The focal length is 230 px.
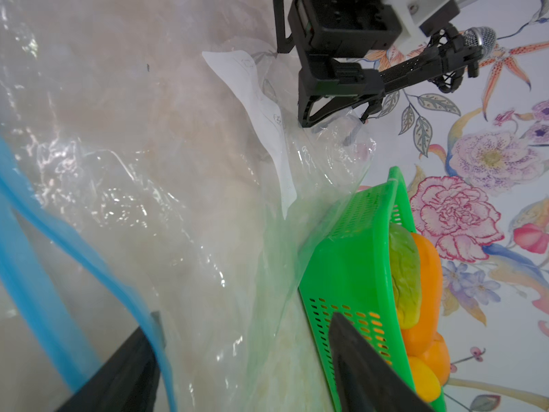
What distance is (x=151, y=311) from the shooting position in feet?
0.408

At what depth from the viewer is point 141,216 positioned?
0.124m

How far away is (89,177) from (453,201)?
0.578m

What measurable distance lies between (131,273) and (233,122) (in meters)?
0.138

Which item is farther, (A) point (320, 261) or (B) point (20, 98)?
(A) point (320, 261)

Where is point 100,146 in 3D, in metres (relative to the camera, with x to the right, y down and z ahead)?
(-0.091, -0.029, 0.110)

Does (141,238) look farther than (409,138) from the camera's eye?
No

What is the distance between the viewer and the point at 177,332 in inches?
5.37

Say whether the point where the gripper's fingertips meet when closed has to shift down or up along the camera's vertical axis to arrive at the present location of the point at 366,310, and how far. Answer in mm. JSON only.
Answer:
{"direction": "down", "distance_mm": 35}

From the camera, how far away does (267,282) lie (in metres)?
0.216

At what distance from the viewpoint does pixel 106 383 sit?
5.9 cm

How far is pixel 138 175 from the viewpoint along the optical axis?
0.125m

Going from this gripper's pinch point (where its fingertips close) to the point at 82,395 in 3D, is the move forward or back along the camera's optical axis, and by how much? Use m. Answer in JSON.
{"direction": "back", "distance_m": 0.041}

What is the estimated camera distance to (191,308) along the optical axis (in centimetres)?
14.6

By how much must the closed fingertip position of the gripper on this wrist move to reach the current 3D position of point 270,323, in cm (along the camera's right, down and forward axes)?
(0.5, 5.2, 11.8)

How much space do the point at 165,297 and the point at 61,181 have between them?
0.078 metres

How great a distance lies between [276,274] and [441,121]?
513mm

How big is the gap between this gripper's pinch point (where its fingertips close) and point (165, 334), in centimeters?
6.7

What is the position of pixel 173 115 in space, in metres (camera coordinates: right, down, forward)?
(-0.070, -0.058, 0.150)

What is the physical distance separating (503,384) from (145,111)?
1.999 feet

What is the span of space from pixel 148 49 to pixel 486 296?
585 mm

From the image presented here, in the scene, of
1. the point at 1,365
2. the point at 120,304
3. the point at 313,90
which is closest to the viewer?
the point at 1,365

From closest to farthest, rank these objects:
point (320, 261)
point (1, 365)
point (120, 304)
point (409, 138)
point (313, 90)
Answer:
point (1, 365) < point (120, 304) < point (313, 90) < point (320, 261) < point (409, 138)

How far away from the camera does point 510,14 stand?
501mm

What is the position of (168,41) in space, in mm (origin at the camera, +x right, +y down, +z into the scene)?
(-76, -110, 154)

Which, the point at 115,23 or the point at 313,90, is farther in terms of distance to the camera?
the point at 313,90

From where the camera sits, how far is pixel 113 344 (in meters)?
0.107
